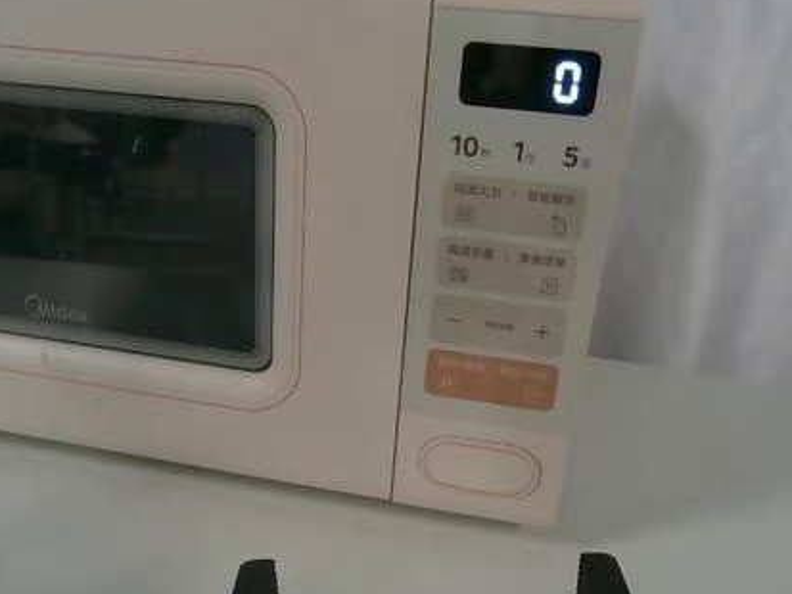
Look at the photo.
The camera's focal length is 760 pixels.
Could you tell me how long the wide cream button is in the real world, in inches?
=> The estimate for the length of the wide cream button is 2.3 inches.
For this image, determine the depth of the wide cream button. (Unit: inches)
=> From the lens, the wide cream button is about 14.1 inches away.
